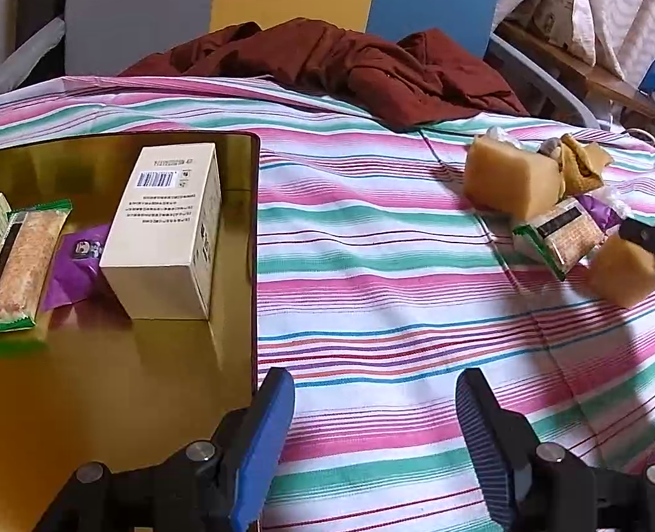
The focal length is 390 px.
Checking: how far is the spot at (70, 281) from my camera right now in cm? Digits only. 19.3
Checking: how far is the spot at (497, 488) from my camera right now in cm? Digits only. 6.9
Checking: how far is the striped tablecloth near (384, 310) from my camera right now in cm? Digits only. 23.4
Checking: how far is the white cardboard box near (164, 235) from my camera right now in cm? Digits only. 18.1
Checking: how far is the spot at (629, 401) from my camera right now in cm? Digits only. 20.8
